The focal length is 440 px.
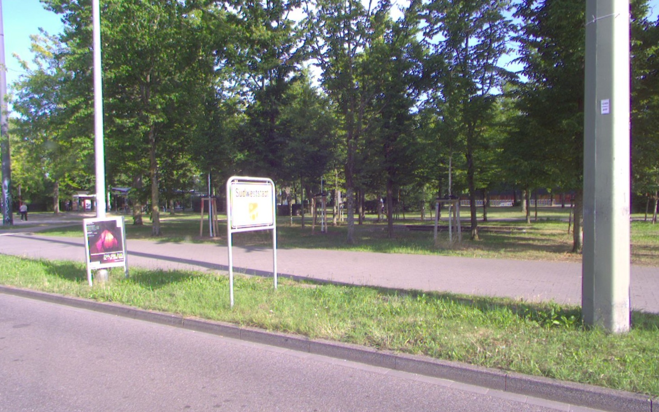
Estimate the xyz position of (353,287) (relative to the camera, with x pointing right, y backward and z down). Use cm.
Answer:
(38, -702, 124)

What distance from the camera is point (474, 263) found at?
8966 mm

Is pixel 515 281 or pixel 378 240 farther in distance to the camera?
pixel 378 240

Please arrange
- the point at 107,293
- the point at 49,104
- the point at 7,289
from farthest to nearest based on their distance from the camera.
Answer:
the point at 49,104 > the point at 7,289 > the point at 107,293

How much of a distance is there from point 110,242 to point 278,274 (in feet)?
10.3

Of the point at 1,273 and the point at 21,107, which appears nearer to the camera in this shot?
the point at 1,273

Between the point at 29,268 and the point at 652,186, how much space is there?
43.2 feet

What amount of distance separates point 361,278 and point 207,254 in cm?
501

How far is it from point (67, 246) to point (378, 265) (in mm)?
10530

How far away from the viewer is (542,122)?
10368 millimetres

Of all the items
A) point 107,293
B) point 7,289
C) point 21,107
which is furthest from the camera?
point 21,107

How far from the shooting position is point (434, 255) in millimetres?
10176

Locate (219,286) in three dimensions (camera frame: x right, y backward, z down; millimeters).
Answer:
(-1813, -7287, 1270)

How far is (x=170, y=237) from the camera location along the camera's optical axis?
16.8 meters

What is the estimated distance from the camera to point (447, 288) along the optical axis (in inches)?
271

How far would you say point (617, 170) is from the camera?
181 inches

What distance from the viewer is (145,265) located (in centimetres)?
976

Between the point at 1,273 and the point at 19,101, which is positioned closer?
the point at 1,273

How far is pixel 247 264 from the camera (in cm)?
975

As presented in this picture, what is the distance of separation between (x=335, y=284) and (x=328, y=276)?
750 millimetres

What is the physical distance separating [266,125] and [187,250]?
4.59m

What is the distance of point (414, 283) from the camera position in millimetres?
7333

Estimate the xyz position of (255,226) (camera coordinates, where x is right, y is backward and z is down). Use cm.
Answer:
(-109, -654, 30)
